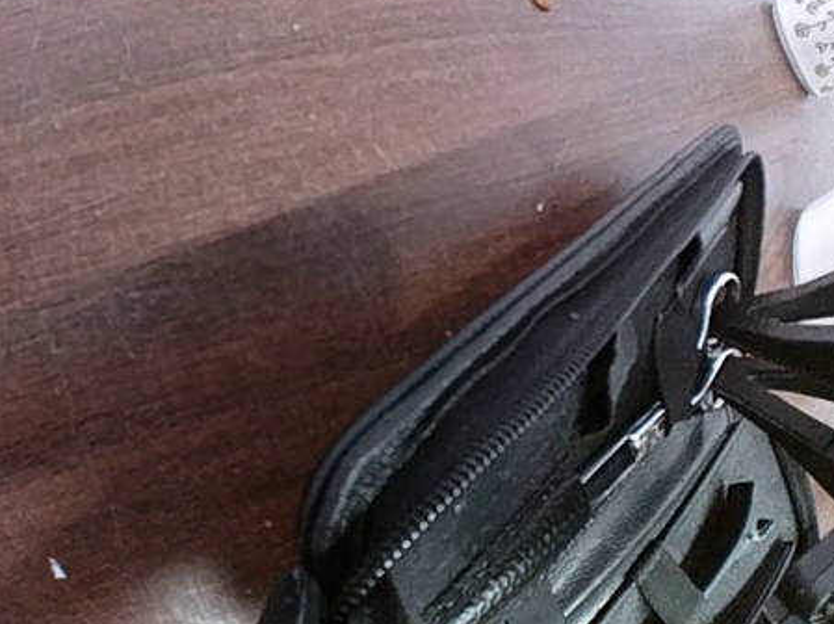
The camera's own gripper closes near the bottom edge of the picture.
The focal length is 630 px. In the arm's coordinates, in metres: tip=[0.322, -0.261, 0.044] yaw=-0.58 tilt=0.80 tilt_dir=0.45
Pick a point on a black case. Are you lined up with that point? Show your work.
Black case: at (543, 522)
Where the gripper would land if lowered straight down: (332, 596)
Gap right in the picture ≈ 0.069 m
Gap up in the picture ≈ 0.003 m
Picture right, in the arm's axes = (cos(yaw), sin(yaw)) = (cos(-0.58), sin(-0.58)) = (0.836, -0.548)
Picture up, in the arm's axes = (-sin(yaw), cos(yaw)) = (0.548, 0.836)
Move = gap right × picture right + gap up × picture up = 0.069 × (0.836, -0.548) + 0.003 × (0.548, 0.836) = (0.059, -0.035) m
New position = tip + move = (0.322, -0.261) + (0.059, -0.035) = (0.381, -0.296) m
Length of the move = √(0.059² + (-0.035)²) = 0.069 m
Lined up (within 0.02 m)? 0.069 ≥ 0.02, so no
